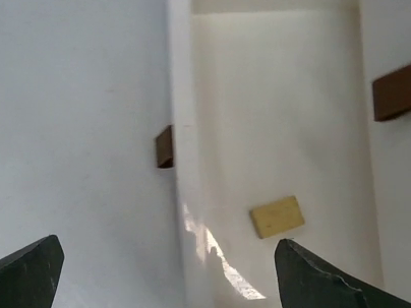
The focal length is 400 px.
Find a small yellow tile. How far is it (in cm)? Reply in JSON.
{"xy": [278, 217], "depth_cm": 27.9}
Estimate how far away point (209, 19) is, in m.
0.315
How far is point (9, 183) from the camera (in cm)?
29.5
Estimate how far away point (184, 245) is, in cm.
21.9
